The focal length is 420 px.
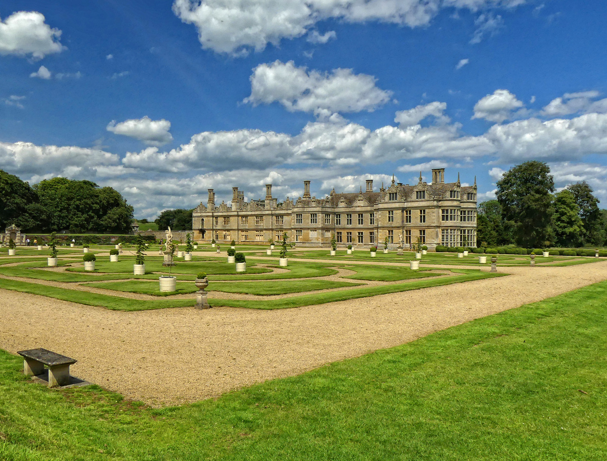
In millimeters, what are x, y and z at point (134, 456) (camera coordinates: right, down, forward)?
(-2282, 3048, 5550)

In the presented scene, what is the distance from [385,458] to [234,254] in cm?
2976

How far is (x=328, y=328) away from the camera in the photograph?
509 inches

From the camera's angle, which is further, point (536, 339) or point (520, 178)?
point (520, 178)

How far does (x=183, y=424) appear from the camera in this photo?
6542 mm

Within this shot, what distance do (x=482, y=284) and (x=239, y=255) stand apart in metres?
16.2

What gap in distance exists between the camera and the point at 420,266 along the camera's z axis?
115ft

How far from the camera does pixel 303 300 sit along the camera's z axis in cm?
1743

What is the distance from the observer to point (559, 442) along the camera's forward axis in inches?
244

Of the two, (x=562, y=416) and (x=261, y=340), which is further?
(x=261, y=340)

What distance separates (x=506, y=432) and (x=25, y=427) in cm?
721

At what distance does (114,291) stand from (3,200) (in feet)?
213

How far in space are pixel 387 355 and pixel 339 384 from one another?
7.39 feet

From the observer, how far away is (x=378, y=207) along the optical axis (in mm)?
72690

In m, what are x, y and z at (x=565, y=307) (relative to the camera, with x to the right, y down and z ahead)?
(10.33, 3.03, 16.25)

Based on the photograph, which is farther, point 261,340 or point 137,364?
point 261,340

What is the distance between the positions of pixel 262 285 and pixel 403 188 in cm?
5445

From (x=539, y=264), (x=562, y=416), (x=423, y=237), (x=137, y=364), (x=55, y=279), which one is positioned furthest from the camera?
(x=423, y=237)

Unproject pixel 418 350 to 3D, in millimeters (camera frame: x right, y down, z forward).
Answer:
(2938, 3063, 10490)

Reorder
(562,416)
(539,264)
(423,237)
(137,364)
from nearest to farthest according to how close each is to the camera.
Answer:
(562,416) < (137,364) < (539,264) < (423,237)

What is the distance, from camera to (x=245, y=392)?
7826mm

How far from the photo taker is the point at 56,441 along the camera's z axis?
565 centimetres

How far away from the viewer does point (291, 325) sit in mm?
13316
